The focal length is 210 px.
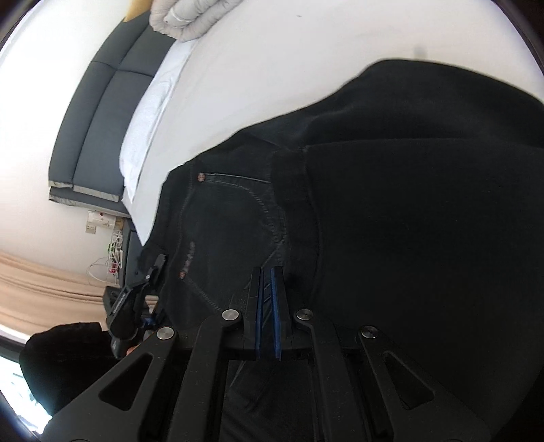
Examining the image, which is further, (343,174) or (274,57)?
(274,57)

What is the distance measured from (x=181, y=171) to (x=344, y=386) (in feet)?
1.045

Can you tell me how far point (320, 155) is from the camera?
140mm

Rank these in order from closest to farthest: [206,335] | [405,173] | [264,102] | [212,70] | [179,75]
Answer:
1. [206,335]
2. [405,173]
3. [264,102]
4. [212,70]
5. [179,75]

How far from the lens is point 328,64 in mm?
159

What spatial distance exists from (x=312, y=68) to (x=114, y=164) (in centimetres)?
132.7

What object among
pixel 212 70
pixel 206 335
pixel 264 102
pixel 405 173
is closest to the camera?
pixel 206 335

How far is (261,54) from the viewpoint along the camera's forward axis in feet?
0.834

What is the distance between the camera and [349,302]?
118 millimetres

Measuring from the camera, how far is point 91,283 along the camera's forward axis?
3.849 ft

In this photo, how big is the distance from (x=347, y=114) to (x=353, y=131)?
0.015 m

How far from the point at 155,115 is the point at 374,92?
1.018 m

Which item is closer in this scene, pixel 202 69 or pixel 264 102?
pixel 264 102

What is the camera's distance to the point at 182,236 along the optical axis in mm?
264

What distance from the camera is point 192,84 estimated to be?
20.21 inches

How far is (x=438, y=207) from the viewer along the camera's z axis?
0.097 m

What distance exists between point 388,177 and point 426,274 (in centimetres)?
6.3

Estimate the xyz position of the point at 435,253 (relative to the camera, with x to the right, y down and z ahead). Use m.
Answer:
(0.093, 0.017, 0.096)

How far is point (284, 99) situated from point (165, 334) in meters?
0.222

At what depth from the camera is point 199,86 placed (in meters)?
0.449

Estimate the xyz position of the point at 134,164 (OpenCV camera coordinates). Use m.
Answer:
(-0.635, -0.273, 0.814)

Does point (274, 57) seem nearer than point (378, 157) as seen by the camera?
No

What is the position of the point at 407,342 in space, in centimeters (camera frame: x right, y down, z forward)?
(7.8, 6.9, 9.2)
